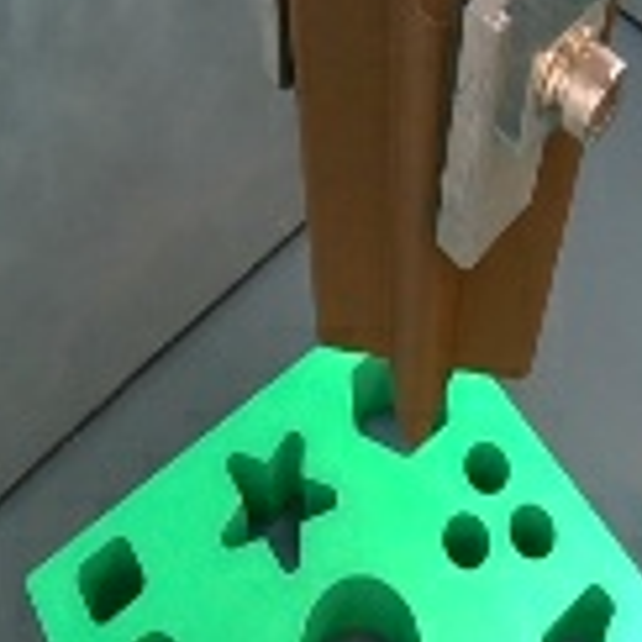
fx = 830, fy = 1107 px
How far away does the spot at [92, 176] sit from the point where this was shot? about 46.1 cm
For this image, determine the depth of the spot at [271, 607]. about 37.2 cm
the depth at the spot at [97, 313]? about 46.8 cm
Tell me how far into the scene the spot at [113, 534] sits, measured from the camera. about 38.9 cm
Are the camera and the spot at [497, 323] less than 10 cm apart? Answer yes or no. no
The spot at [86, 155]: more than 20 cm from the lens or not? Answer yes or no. yes
